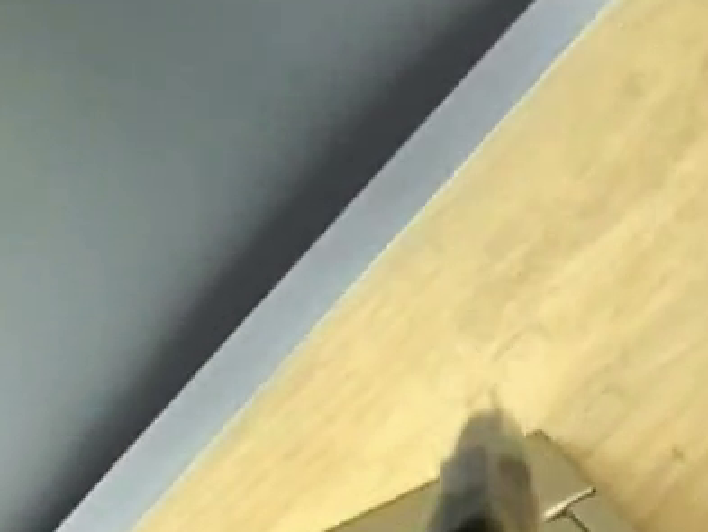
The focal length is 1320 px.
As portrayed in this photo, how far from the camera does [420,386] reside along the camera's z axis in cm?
45.5

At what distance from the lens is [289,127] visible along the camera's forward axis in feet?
1.982

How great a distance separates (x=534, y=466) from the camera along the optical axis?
0.481 m

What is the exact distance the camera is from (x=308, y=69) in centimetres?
61.1

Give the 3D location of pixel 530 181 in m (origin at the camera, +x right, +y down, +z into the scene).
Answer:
(0.057, -0.028, 0.431)

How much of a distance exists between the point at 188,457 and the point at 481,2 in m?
0.246

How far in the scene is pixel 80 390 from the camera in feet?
1.984

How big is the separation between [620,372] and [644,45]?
0.132m

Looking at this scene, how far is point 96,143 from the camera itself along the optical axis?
25.91 inches

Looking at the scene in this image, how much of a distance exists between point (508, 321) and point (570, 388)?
0.157 feet

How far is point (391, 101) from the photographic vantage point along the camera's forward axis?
0.584m

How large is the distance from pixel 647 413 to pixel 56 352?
0.881 feet

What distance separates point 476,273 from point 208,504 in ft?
0.376

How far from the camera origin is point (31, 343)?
632 mm

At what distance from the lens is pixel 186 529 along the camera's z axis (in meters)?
0.439

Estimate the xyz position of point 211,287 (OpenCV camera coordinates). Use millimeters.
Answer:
(-59, 10, 593)

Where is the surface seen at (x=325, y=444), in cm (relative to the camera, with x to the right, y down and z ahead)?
(-0.9, 6.0, 44.7)

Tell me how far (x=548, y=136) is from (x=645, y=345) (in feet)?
0.364
